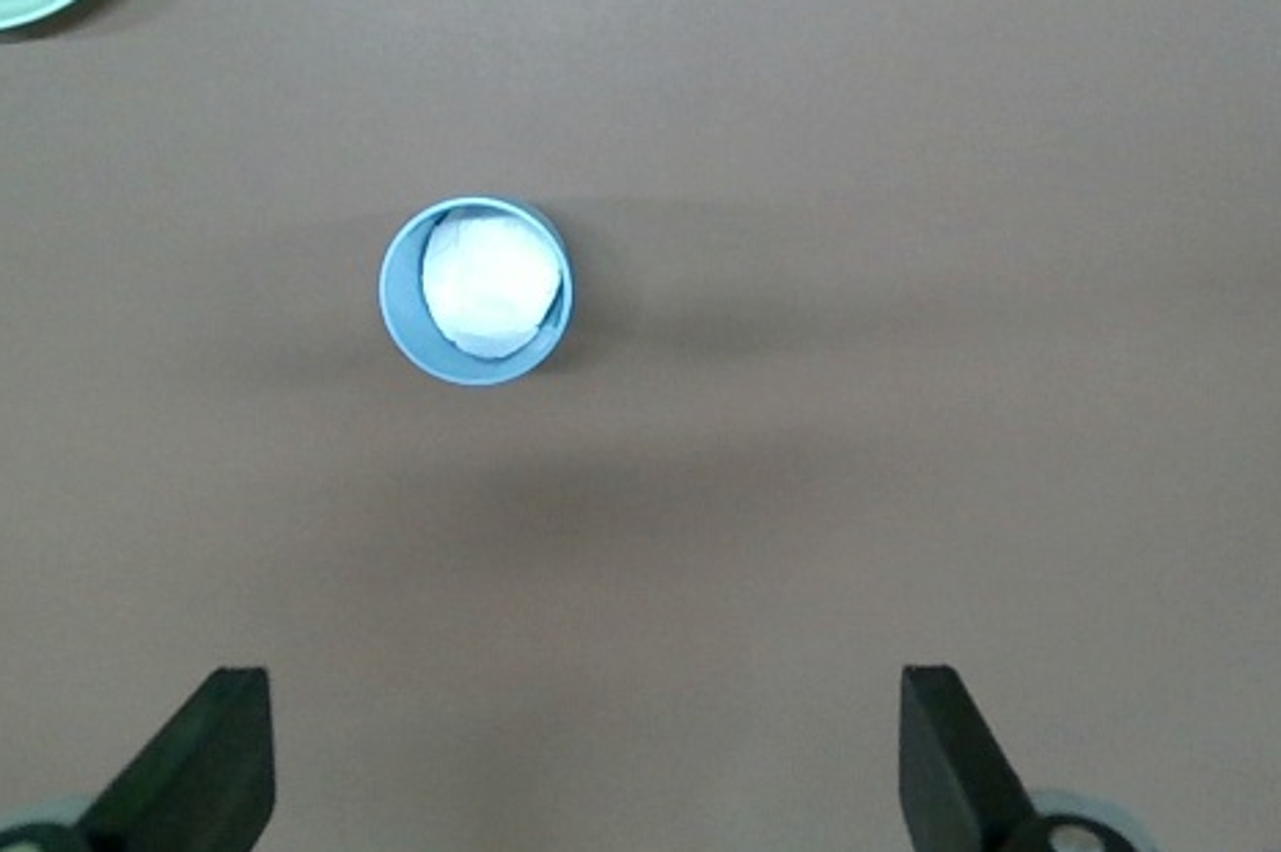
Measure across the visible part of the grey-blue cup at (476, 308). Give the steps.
Real span ~ 9.0 cm
Endpoints: (476, 196), (476, 383)
Apparent span = 383 - 196 = 187 px
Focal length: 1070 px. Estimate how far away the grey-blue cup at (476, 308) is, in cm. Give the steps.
Depth = focal length * real span / apparent span = 1070 * 9.0 / 187 = 51.5 cm
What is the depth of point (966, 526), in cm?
58.3
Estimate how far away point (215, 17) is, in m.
0.517
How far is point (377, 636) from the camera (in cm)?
58.0
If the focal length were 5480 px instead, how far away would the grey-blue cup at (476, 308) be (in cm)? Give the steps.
Depth = focal length * real span / apparent span = 5480 * 9.0 / 187 = 263.7 cm
